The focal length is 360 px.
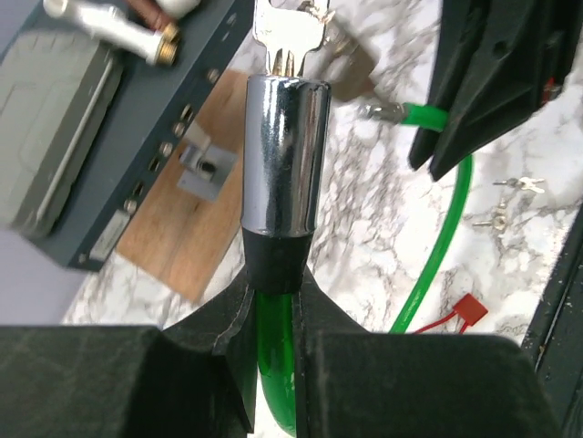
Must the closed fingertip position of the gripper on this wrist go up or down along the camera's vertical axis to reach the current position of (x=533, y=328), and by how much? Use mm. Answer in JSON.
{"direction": "down", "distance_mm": 119}

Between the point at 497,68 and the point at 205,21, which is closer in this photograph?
the point at 497,68

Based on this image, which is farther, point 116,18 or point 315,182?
point 116,18

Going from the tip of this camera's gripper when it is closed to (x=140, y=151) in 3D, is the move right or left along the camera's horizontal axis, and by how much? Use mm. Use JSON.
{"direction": "left", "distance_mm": 141}

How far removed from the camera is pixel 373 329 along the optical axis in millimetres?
520

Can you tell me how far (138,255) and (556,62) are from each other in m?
0.669

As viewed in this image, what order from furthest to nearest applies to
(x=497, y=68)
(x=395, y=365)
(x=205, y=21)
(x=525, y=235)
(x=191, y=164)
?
(x=191, y=164)
(x=525, y=235)
(x=205, y=21)
(x=497, y=68)
(x=395, y=365)

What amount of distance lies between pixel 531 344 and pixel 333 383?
21.27 inches

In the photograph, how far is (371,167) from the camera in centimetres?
59.8

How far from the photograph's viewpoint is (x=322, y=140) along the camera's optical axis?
88 mm

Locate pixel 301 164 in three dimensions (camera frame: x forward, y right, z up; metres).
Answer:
(0.086, 0.002, 0.014)

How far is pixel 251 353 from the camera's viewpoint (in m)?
0.102

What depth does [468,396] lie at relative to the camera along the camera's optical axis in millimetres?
31

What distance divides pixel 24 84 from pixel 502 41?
0.403 metres

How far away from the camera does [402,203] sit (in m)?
0.563

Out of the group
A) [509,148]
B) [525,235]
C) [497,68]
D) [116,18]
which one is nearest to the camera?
[497,68]

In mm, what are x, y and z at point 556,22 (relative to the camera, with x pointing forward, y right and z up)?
(195, 144, 110)

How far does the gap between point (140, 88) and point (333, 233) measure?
0.348 metres

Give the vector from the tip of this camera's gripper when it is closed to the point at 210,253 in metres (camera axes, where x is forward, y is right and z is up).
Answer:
(0.479, -0.140, -0.034)

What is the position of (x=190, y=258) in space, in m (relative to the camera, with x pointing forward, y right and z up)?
(0.637, -0.184, -0.063)

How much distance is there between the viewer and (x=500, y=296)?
0.482 m

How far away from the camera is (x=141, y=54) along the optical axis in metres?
0.372

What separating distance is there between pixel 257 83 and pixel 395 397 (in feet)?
0.231

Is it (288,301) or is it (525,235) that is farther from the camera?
(525,235)

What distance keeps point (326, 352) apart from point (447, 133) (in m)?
0.215

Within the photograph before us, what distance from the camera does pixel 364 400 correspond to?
0.031 m

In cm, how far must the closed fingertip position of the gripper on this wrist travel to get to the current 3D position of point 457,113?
15.0
